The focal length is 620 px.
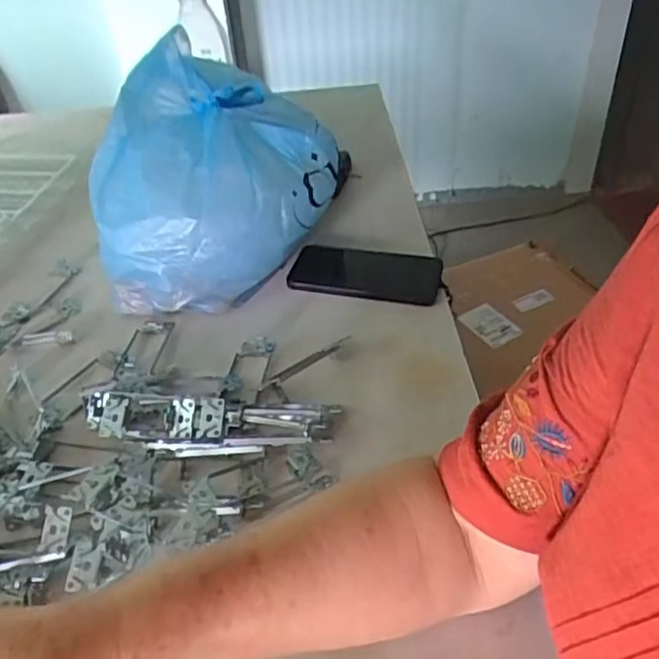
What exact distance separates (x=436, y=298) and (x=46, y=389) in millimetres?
400

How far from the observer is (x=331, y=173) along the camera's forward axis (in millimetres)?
695

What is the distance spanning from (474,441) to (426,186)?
1.678m

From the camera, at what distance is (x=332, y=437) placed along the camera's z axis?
1.747ft

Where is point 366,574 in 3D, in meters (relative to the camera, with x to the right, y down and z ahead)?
(0.020, 0.135, 0.345)

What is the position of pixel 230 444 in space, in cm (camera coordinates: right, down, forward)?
(-7.9, 9.2, 49.8)

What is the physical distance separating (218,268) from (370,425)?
228mm

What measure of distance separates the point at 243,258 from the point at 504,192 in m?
1.772

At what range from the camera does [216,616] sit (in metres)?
0.293

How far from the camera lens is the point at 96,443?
0.540 metres

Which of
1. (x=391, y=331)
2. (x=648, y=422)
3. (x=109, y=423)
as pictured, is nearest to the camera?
(x=648, y=422)

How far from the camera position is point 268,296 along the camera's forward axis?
26.22 inches

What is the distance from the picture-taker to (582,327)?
0.321 m

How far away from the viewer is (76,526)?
0.477 meters

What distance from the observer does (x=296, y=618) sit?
0.326 metres

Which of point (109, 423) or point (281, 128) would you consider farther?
point (281, 128)

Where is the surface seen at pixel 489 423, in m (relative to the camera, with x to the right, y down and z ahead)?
(0.093, 0.055, 0.363)

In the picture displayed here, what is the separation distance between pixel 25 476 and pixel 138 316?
0.219m

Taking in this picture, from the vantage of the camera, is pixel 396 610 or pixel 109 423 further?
pixel 109 423

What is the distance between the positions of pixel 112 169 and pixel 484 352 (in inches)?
28.04

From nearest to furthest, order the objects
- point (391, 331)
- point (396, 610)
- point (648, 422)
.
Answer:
point (648, 422), point (396, 610), point (391, 331)

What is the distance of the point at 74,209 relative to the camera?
85.4cm

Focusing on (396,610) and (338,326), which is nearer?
(396,610)
